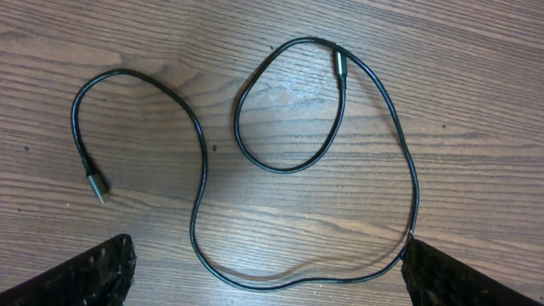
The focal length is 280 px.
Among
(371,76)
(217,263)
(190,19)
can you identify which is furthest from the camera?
(217,263)

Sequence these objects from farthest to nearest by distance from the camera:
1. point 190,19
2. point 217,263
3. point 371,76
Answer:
point 217,263 → point 371,76 → point 190,19

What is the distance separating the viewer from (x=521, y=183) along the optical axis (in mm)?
318

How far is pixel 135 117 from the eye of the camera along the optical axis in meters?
0.25

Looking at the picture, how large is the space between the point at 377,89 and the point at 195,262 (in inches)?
10.10

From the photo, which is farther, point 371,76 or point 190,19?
point 371,76

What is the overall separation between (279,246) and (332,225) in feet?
0.20

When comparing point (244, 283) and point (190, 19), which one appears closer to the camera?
point (190, 19)

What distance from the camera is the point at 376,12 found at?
0.26m

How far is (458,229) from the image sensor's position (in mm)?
321

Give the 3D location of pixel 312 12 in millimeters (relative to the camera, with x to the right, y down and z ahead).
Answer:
(35, -128, 249)

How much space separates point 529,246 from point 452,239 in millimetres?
108

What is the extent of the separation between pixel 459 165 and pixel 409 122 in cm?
8.1

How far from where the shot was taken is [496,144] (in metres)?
0.30

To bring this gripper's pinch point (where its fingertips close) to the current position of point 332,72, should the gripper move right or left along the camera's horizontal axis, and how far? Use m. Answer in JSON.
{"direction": "right", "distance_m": 0.057}

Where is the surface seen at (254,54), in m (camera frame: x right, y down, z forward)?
(-0.017, -0.090, 0.251)

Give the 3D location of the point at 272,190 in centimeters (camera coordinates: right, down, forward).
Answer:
(-0.1, 3.8, 28.1)

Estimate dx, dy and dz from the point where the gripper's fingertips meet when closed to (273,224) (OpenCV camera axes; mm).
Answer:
(1, 41, 194)

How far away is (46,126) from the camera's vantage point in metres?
0.24

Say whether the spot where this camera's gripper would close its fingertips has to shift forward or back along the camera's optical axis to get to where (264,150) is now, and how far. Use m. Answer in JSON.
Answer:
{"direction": "forward", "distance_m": 0.176}

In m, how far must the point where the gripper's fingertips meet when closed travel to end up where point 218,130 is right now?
0.18

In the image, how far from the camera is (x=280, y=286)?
0.31 m

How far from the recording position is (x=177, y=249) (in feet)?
0.93

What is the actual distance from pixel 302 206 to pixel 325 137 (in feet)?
0.25

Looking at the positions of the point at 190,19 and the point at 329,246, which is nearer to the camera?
the point at 190,19

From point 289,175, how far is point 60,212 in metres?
0.22

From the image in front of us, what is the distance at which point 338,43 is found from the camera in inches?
10.17
